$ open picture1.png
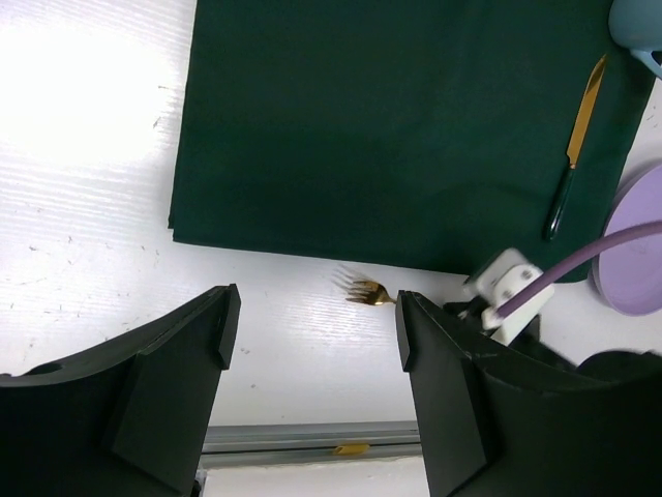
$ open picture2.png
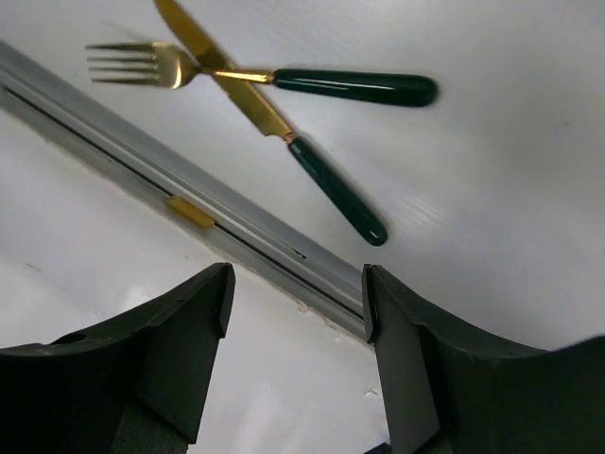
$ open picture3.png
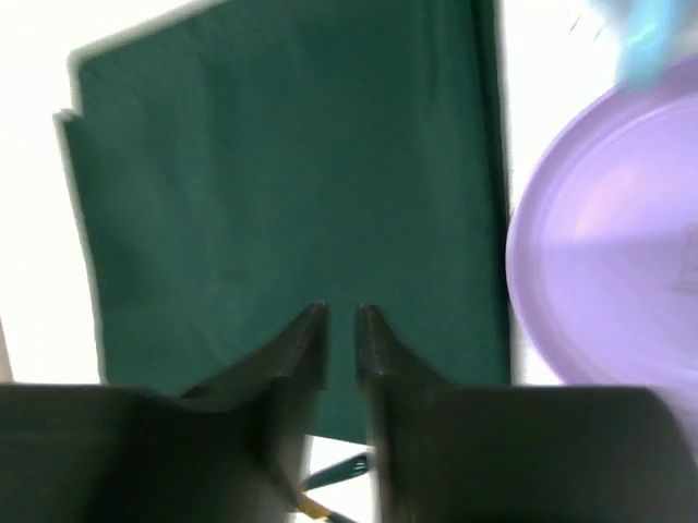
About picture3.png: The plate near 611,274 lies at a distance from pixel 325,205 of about 19.3 cm.
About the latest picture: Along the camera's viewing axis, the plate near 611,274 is 23.9 cm out.
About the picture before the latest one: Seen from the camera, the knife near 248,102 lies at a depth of 21.1 cm.
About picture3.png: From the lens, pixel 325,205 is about 32.3 cm away.
